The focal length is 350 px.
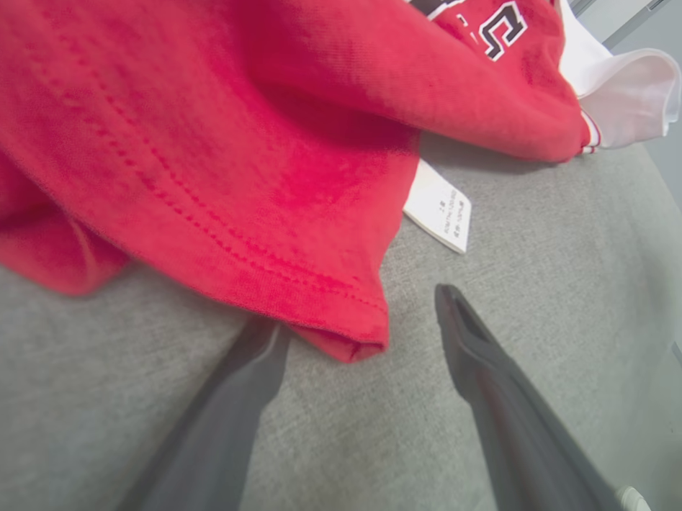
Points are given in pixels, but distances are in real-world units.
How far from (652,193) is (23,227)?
16.34 inches

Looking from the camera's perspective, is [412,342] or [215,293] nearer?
[215,293]

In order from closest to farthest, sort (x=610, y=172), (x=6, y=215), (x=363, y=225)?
1. (x=6, y=215)
2. (x=363, y=225)
3. (x=610, y=172)

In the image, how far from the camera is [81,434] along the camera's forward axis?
68mm

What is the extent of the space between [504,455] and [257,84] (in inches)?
3.82

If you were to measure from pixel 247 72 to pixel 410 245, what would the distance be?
71 millimetres

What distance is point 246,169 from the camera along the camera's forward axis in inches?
3.34

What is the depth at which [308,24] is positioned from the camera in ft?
0.252

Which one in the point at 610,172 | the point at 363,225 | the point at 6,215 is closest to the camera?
the point at 6,215

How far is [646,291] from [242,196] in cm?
26.9

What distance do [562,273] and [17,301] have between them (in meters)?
0.195

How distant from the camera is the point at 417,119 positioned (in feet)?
0.331

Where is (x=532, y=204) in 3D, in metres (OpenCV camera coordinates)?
(0.096, -0.025, 0.171)

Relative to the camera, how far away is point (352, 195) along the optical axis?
100 millimetres

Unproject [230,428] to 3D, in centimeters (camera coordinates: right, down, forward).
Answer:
(-2.0, 3.1, 6.6)

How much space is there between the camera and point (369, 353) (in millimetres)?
99

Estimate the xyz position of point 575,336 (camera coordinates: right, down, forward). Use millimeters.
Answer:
(109, 38, 157)

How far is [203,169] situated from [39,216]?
30 millimetres

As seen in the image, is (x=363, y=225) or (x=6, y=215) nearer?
(x=6, y=215)

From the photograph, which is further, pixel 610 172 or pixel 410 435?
pixel 610 172

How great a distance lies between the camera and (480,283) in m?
0.133

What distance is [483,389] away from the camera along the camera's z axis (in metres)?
0.069

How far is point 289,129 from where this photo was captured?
0.311 ft
